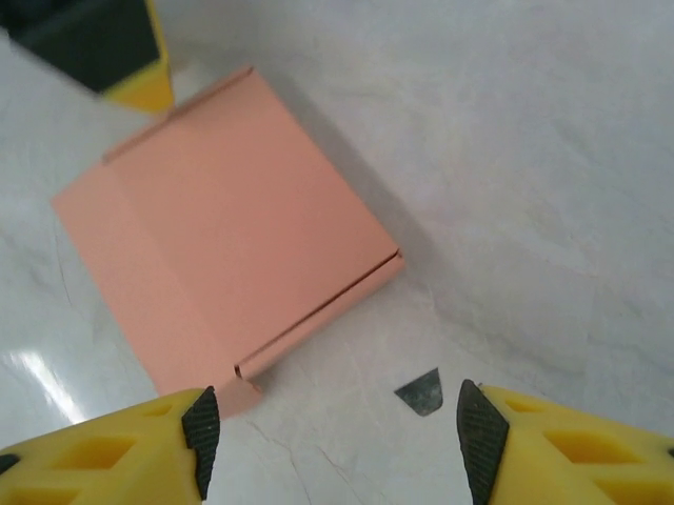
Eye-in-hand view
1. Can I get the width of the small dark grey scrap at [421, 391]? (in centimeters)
2.3
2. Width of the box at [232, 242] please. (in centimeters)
14.0
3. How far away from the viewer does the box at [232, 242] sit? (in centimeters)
21.8
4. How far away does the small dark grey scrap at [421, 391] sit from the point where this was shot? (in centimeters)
23.4
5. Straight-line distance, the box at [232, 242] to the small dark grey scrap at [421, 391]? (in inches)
5.3
